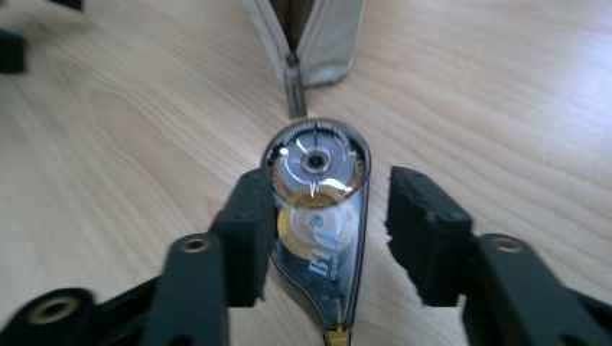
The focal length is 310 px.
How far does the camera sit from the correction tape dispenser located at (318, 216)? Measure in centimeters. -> 10.5 cm
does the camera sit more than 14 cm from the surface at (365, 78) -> yes
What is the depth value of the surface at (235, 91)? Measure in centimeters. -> 18.9 cm
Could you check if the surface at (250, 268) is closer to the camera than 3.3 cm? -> no
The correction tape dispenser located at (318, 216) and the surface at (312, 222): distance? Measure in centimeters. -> 0.3 cm
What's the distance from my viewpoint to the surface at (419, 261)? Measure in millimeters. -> 76 mm
